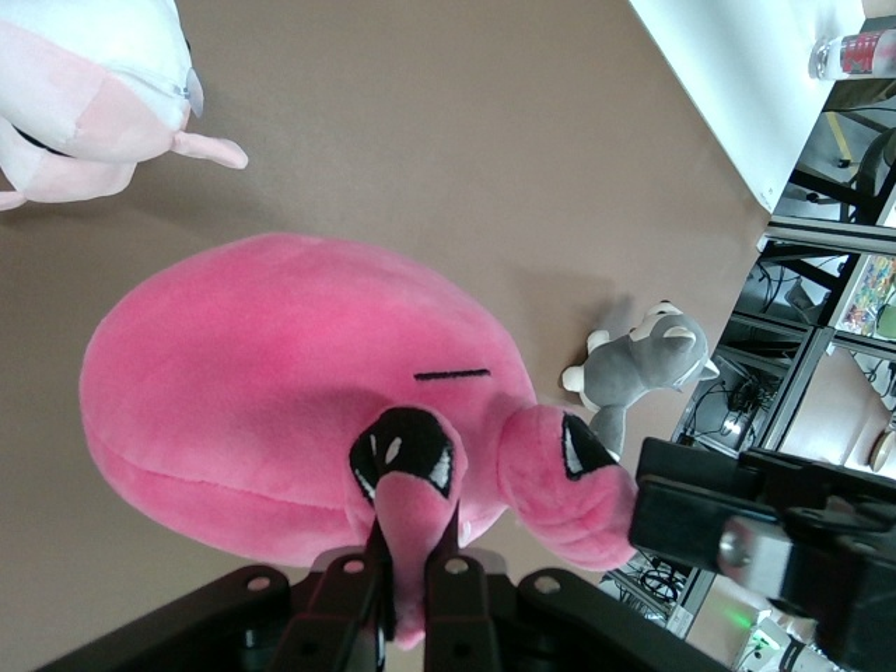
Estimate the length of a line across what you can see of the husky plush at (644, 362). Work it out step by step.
True span: about 19.4 cm
Edges: (589, 408), (695, 320)
Span in the image = sqrt((695 - 589)^2 + (408 - 320)^2) = 138 px
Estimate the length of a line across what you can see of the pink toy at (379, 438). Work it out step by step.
True span: about 21.1 cm
Edges: (118, 306), (622, 562)
Span in the image = sqrt((622 - 118)^2 + (562 - 306)^2) = 565 px
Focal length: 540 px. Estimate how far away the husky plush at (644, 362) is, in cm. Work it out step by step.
Depth = focal length * true span / span in the image = 540 * 19.4 / 138 = 75.9 cm
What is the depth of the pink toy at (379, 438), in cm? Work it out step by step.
Depth = focal length * true span / span in the image = 540 * 21.1 / 565 = 20.2 cm
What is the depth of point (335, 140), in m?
0.512
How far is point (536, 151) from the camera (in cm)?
66.4
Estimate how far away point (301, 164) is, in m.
0.500
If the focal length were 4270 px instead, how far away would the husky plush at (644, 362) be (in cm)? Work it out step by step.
Depth = focal length * true span / span in the image = 4270 * 19.4 / 138 = 600.3 cm
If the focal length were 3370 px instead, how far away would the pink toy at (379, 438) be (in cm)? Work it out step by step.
Depth = focal length * true span / span in the image = 3370 * 21.1 / 565 = 125.9 cm
